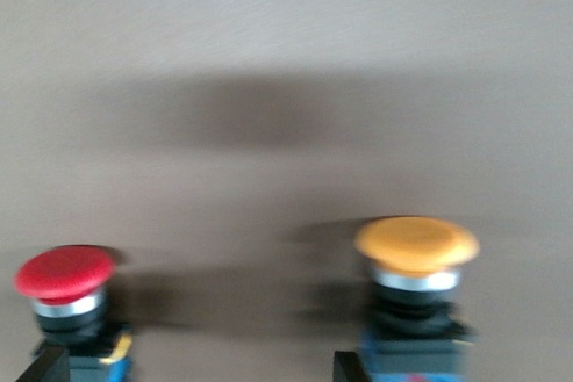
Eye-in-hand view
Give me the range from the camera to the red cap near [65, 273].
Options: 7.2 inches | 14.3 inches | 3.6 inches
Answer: 7.2 inches
